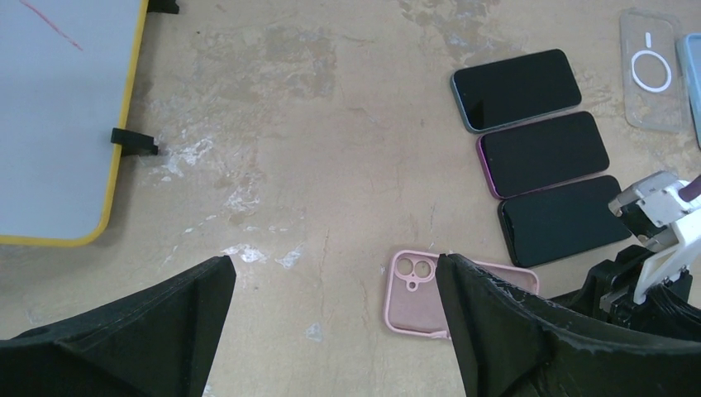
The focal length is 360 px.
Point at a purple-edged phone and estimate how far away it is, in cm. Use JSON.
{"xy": [548, 152], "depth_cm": 37.4}
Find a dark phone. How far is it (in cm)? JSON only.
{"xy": [512, 90], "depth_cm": 38.1}
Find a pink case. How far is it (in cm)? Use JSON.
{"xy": [415, 316], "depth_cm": 33.5}
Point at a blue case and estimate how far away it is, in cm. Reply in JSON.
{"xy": [684, 45], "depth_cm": 42.9}
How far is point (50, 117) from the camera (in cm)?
26.0
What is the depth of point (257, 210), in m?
0.33
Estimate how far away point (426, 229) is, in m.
0.35
